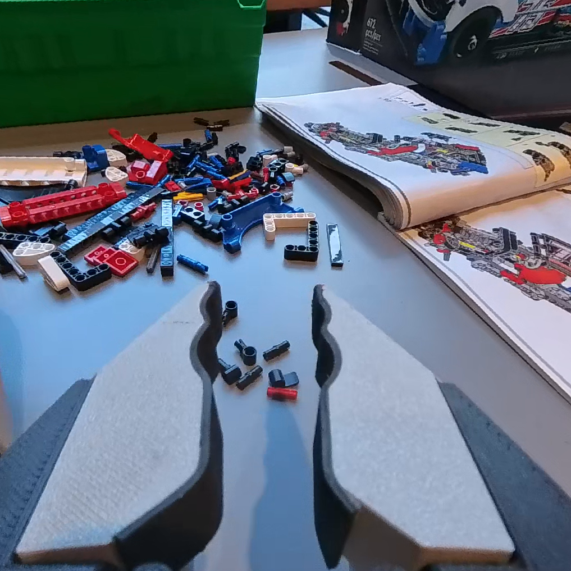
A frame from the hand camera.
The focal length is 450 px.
1. Give the depth of the spot at pixel x=187, y=291 relative to the camera. Give it in centimetres. Tell me briefly.
Roughly 28.5 centimeters.
2. Give the depth of the spot at pixel x=307, y=407 relative to the camera. Give it in centimetres. Tell me briefly.
22.2 centimeters from the camera.
3. Please tell me whether the spot at pixel x=409, y=432 or the spot at pixel x=147, y=251 is farther from the camera. Answer in a sentence.
That's the spot at pixel x=147, y=251.
4. The spot at pixel x=442, y=323 — depth? Give it in centimetres. Answer in a sentence.
I'd estimate 27.6 centimeters.
